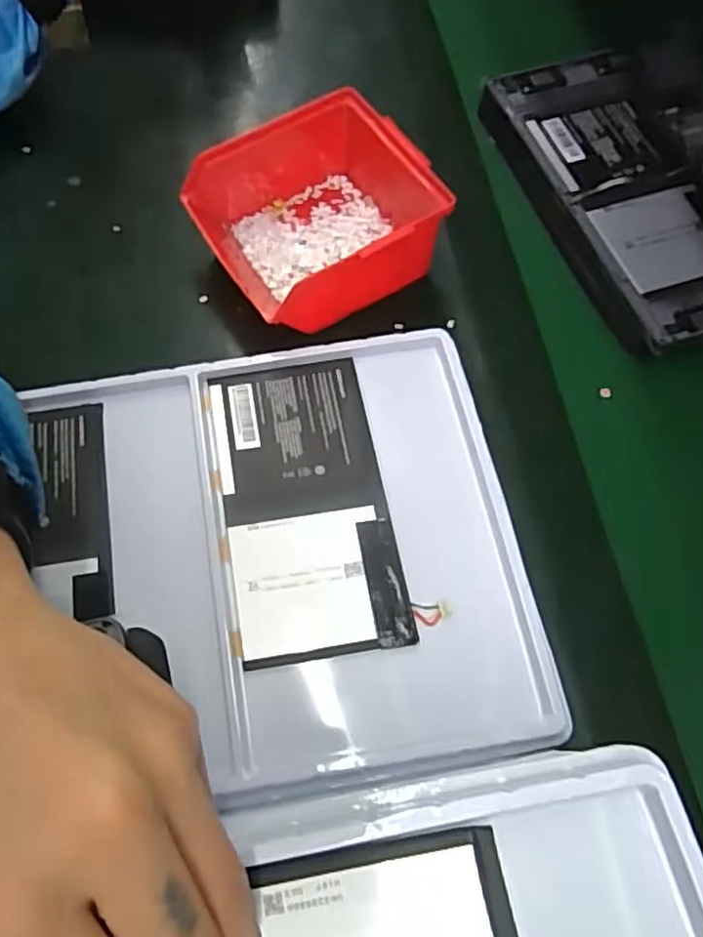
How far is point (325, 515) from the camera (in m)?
0.377
